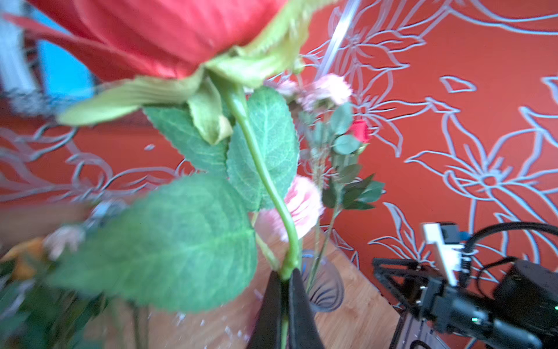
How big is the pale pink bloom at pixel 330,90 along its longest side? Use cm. 8.0
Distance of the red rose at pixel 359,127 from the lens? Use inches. 13.6
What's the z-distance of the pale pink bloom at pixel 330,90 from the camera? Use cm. 30.8
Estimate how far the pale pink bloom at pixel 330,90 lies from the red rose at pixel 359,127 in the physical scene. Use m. 0.086
